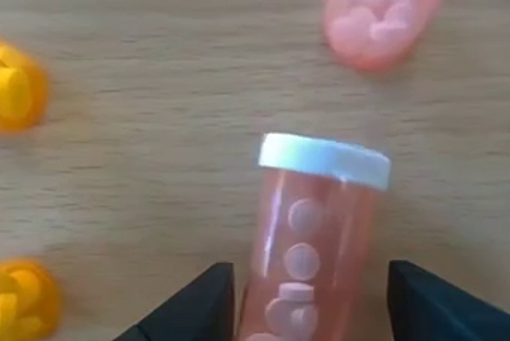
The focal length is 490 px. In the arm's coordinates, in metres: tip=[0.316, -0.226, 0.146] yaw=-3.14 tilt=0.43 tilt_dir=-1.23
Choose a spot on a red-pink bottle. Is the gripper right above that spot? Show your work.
Red-pink bottle: pixel (300, 287)
Where the gripper would land: (321, 279)
Gap right in the image ≈ -0.003 m
Gap up in the image ≈ 0.000 m
Image right, in the arm's axes = (cos(yaw), sin(yaw)) = (cos(-3.14), sin(-3.14)) = (-1.000, -0.002)
Image up, in the arm's axes = (-sin(yaw), cos(yaw)) = (0.002, -1.000)
Move = gap right × image right + gap up × image up = -0.003 × (-1.000, -0.002) + 0.000 × (0.002, -1.000) = (0.003, 0.000) m
Target = tip + move = (0.316, -0.226) + (0.003, 0.000) = (0.319, -0.226) m
Length of the move = √(0.003² + 0.000²) = 0.003 m
Lined up (within 0.02 m)? 0.003 < 0.02, so yes
